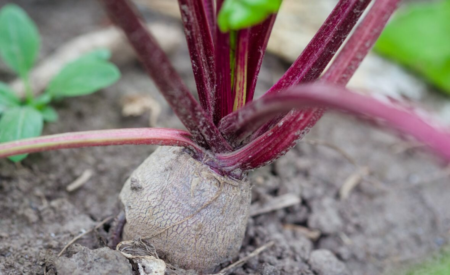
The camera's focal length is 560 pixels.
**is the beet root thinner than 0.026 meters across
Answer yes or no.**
no

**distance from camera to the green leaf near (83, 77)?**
0.361 meters

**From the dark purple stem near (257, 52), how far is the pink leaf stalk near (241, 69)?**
0.016 meters

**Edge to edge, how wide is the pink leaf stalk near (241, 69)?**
0.006 meters

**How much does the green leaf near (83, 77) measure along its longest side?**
0.046 meters

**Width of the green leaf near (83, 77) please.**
0.023 meters

